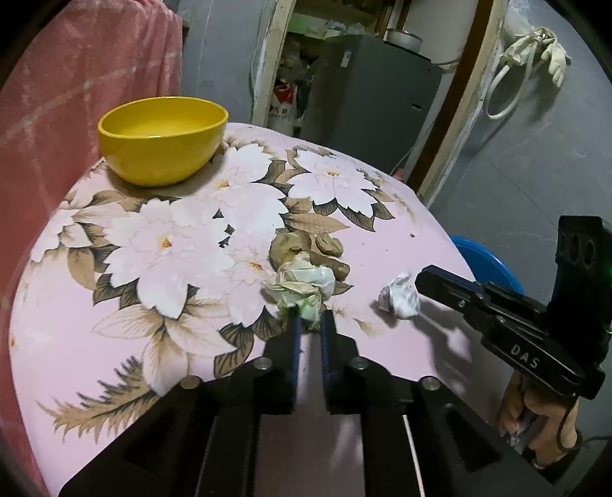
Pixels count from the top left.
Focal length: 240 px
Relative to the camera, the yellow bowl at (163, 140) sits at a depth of 136 millimeters.
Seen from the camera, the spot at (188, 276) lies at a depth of 141 millimeters.
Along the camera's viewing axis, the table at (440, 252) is 239 millimeters out.
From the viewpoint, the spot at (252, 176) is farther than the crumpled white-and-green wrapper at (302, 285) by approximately 84 millimeters.
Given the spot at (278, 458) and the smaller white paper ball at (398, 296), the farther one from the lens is the smaller white paper ball at (398, 296).
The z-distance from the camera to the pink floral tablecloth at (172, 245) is 153 millimeters.
